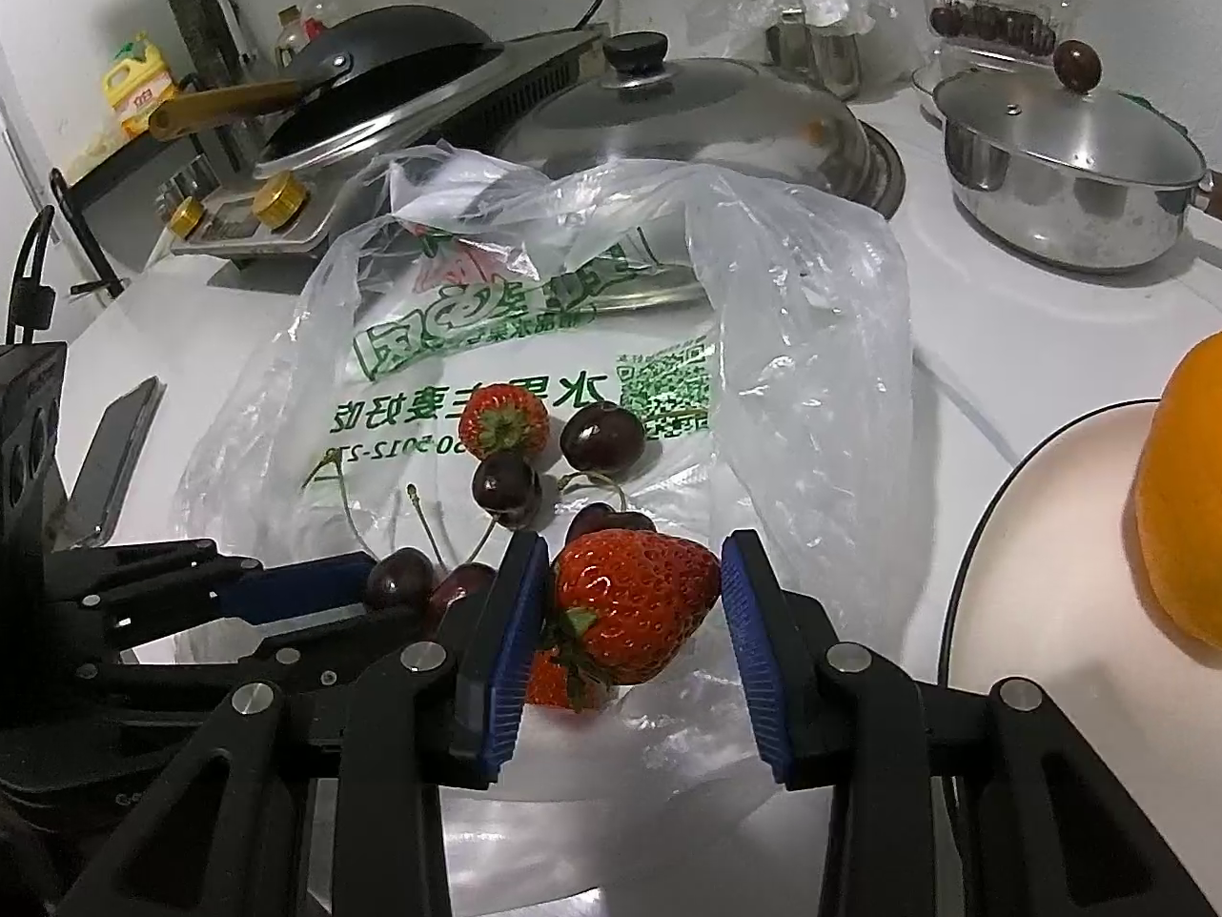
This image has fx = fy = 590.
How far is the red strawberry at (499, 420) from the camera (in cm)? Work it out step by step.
Actual span ≈ 3.4 cm
Endpoints: (460, 422), (548, 418)
Span in pixels = sqrt((548 - 460)^2 + (422 - 418)^2) = 88 px
Distance = focal length * actual span / span in pixels = 590 * 3.4 / 88 = 22.8 cm
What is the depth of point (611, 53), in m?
0.329
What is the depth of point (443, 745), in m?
0.063
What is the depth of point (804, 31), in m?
0.391
